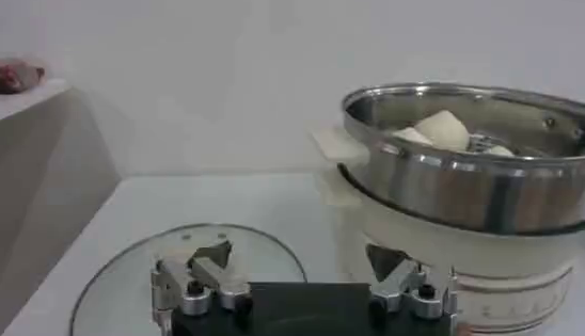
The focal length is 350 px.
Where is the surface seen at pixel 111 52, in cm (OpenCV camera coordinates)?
(-33.4, -21.3, 63.6)

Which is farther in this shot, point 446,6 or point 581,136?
point 446,6

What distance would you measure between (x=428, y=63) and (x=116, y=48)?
1.907 feet

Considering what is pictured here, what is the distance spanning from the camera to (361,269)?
0.44 metres

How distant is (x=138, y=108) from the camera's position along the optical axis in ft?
2.25

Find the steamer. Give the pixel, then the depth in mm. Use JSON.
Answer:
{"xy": [484, 168], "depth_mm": 286}

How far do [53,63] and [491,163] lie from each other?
72.7 centimetres

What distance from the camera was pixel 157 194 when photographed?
676 mm

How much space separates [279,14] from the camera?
2.029ft

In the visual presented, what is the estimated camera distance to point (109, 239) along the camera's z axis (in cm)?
54.6

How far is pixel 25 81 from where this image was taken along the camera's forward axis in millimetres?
544

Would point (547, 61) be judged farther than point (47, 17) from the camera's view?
Yes

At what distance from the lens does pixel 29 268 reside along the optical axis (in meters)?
0.85

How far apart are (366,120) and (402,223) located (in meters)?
0.18

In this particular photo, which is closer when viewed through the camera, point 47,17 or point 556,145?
point 556,145

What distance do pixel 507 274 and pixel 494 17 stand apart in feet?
1.64

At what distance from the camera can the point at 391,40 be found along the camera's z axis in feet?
2.12

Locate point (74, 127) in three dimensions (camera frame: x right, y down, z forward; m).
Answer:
(-0.442, -0.082, 0.697)
